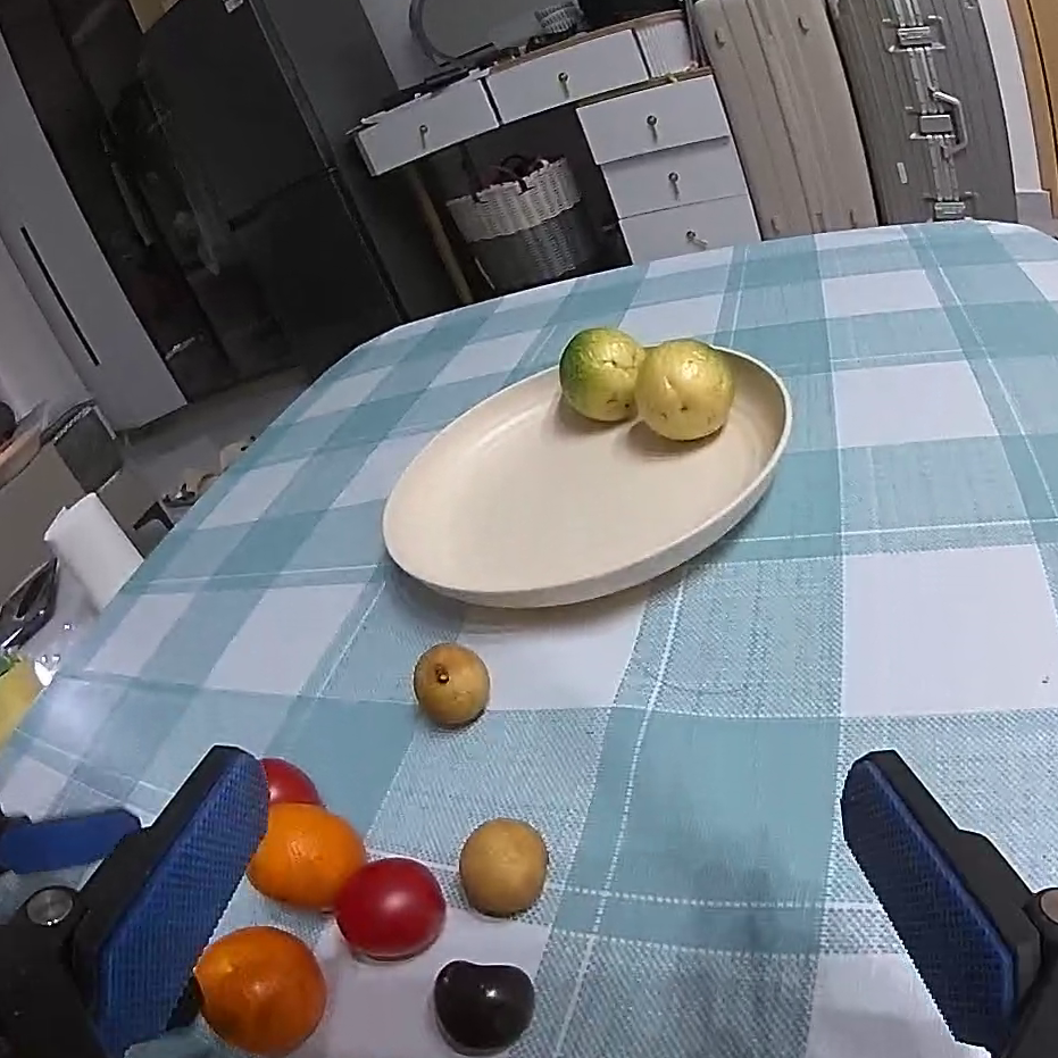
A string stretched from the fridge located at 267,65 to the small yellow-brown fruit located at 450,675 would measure 213.3 cm.
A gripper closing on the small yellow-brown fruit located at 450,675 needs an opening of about 2.7 cm.
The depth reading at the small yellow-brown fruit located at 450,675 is 24.5 cm.
